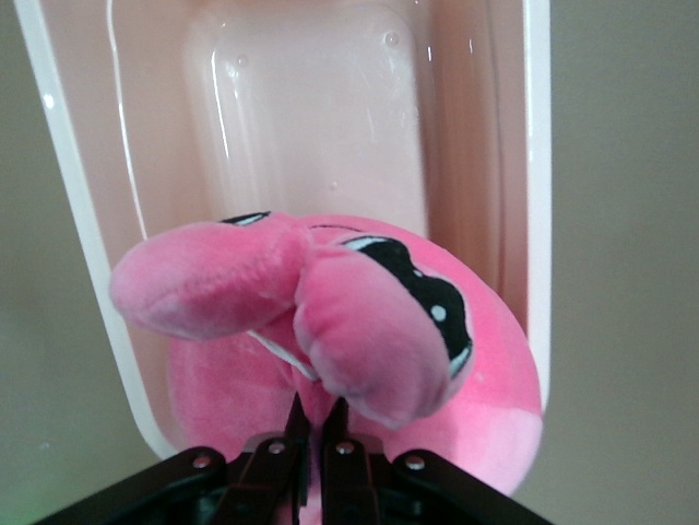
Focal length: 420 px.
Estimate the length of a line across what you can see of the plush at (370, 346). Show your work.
Real size ≈ 16.0 cm
Endpoints: (125, 317), (534, 367)
Apparent size = √((534 - 125)² + (367 - 317)²) = 412 px
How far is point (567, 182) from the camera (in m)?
0.331
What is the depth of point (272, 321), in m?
0.148
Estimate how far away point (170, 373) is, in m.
0.183
